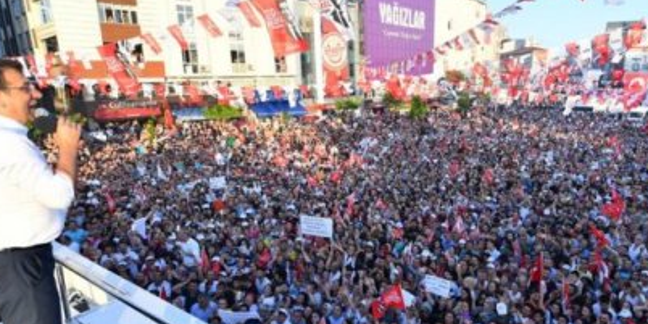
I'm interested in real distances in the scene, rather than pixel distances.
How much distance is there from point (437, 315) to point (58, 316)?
242 inches

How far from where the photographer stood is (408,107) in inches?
1700

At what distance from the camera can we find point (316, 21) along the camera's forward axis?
40.8m

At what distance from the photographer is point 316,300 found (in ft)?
25.5

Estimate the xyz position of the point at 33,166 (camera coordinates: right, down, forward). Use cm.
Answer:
(-108, 2, 187)

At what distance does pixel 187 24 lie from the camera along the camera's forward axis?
748 inches

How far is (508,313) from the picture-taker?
6864mm

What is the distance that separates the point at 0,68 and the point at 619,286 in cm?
857

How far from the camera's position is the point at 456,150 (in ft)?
71.3

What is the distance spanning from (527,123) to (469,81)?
19.0 m

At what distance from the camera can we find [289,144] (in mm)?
23012

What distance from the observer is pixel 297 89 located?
37115mm

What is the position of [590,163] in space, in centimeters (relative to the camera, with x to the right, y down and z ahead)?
(1048, 6, 1714)

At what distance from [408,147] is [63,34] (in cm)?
2071

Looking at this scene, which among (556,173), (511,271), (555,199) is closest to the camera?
(511,271)

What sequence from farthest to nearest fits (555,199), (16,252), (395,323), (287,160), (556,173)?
(287,160) → (556,173) → (555,199) → (395,323) → (16,252)

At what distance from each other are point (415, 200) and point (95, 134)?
16.7 meters

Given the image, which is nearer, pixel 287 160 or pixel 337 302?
pixel 337 302

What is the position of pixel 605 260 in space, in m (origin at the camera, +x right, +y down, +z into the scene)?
(5.51, 1.92, 8.43)

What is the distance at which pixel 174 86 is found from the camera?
31663 mm

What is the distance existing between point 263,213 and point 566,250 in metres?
7.30

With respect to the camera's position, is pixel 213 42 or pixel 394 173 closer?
pixel 394 173

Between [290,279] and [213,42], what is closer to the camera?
[290,279]
